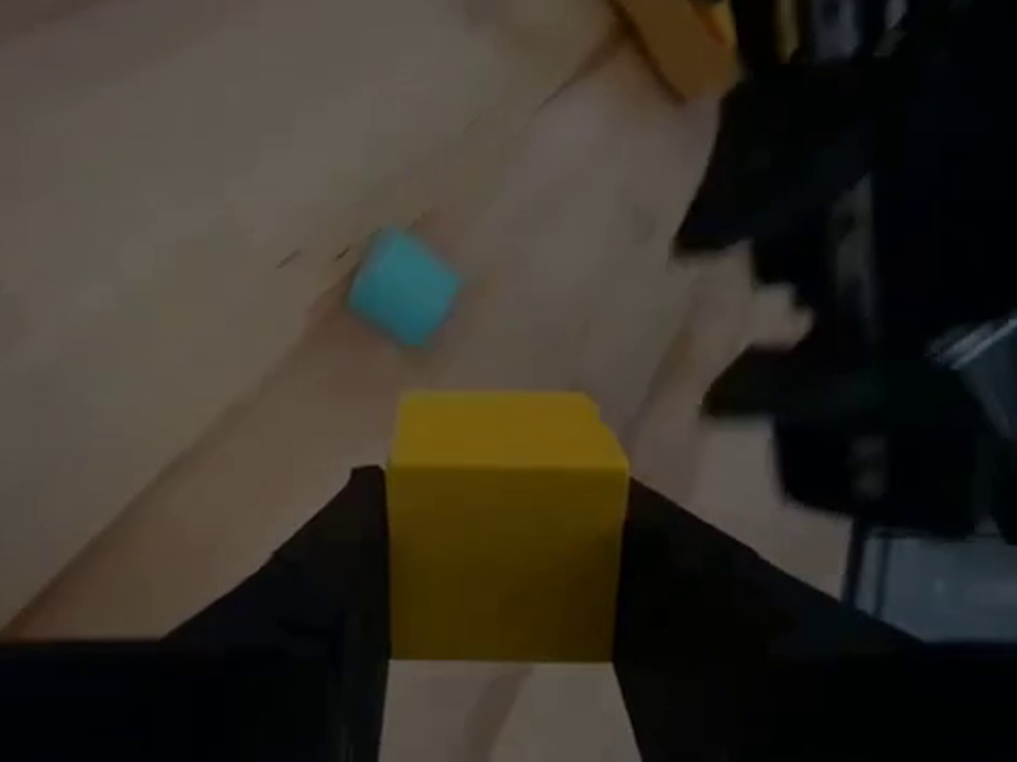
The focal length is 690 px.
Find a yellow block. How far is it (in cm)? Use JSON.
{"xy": [507, 467], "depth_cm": 8.2}
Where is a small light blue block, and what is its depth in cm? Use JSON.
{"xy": [403, 290], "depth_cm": 23.0}
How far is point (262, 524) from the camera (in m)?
0.195
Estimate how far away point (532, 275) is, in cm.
29.9
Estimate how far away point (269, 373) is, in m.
0.208
